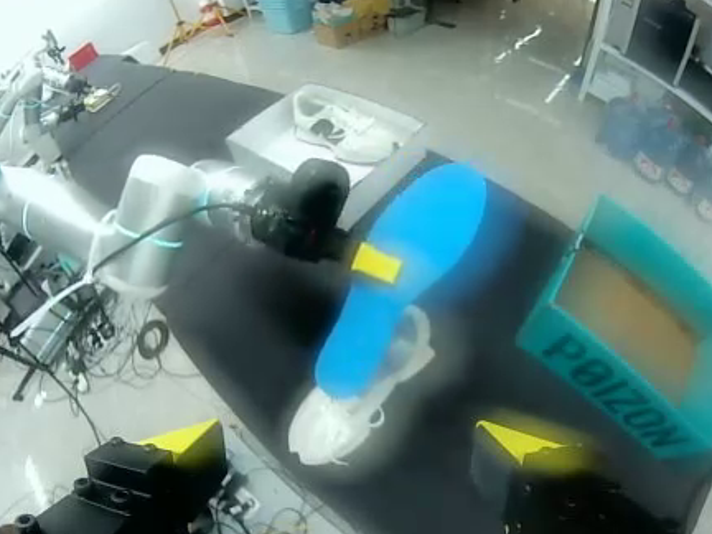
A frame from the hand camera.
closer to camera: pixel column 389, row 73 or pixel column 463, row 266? Pixel column 463, row 266
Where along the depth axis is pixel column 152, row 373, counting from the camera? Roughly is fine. 54 inches
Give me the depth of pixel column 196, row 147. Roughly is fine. 37 inches
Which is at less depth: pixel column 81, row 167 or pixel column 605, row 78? Pixel column 81, row 167
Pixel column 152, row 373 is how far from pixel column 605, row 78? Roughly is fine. 138 inches
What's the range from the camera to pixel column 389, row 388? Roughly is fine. 19 inches
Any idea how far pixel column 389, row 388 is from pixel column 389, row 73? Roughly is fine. 102 inches
